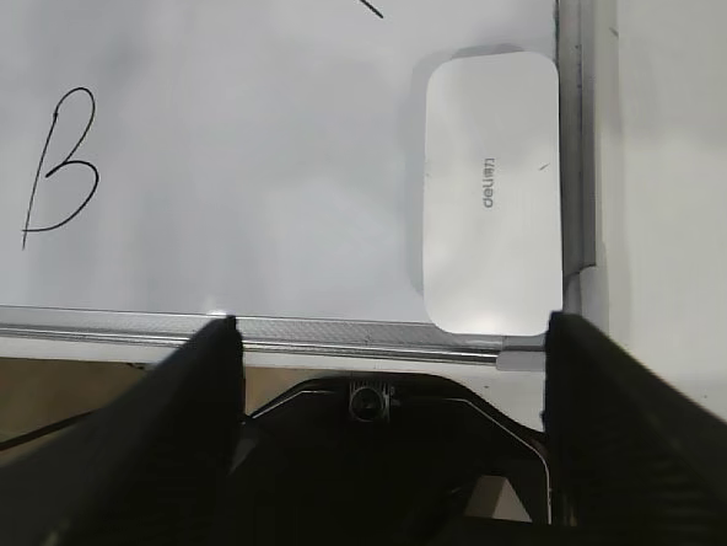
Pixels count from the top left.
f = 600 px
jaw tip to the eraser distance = 16.1 centimetres
